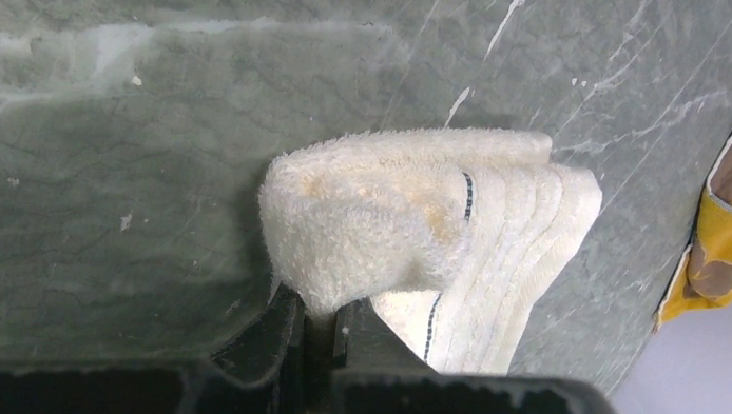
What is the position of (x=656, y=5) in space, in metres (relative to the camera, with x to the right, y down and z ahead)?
(0.156, -0.108, 0.254)

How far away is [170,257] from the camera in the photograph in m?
0.127

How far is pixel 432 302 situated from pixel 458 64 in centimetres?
9.5

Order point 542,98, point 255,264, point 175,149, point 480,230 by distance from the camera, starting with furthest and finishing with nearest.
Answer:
point 542,98 > point 480,230 > point 255,264 > point 175,149

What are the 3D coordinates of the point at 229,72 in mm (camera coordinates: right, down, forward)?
(-35, -35, 118)

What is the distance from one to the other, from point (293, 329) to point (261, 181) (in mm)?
57

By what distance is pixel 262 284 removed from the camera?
0.497 feet

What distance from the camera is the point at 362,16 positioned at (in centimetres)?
13.8

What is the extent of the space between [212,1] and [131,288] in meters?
0.078

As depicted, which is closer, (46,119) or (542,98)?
(46,119)

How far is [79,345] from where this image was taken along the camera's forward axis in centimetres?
11.9

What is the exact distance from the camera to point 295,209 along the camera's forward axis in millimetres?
125

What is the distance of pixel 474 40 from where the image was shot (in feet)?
0.565

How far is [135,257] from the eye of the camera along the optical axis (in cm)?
12.0

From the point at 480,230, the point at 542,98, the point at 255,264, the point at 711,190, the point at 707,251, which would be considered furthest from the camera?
the point at 707,251

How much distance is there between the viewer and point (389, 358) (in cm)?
7.8

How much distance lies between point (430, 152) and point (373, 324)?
8.5 cm

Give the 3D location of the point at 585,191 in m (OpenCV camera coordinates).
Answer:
(0.092, -0.006, 0.194)

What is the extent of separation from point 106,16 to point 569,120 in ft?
0.708

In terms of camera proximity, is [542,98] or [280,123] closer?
[280,123]

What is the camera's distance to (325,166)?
0.141m

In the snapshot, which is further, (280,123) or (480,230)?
(480,230)

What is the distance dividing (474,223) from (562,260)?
6.9 centimetres
